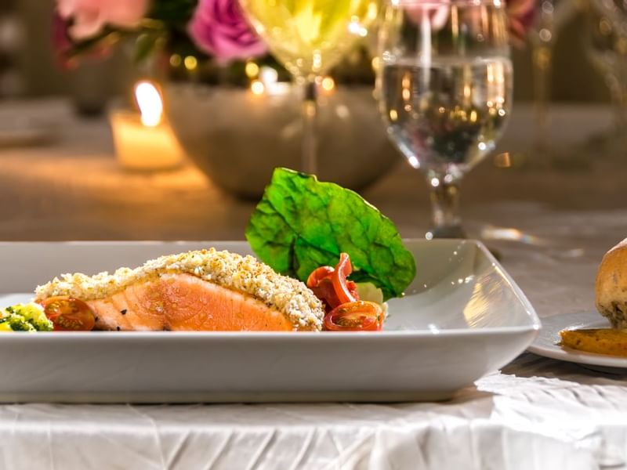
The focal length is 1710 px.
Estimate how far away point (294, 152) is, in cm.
128.2
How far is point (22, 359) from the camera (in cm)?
71.1
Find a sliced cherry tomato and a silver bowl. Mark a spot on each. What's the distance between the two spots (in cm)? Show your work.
Sliced cherry tomato: pixel (355, 317), depth ≈ 79.1 cm
Silver bowl: pixel (275, 135), depth ≈ 127.7 cm
Offset across the image ≈ 12.2 cm
Depth offset = 127.7 - 79.1 = 48.6 cm
Distance = √(offset across the image² + depth offset²) = √(12.2² + 48.6²) = 50.1 cm
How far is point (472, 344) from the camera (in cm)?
71.0
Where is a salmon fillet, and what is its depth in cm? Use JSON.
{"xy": [193, 296], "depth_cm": 76.9}
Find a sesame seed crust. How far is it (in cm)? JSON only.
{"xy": [209, 272], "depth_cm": 77.6}
